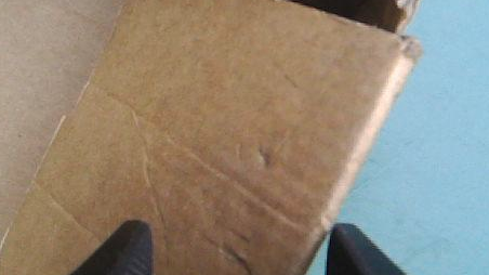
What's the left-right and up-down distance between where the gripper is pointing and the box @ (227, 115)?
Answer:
0.3 cm to the left, then 2.6 cm up.
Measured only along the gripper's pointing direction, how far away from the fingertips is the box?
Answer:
2.4 cm.
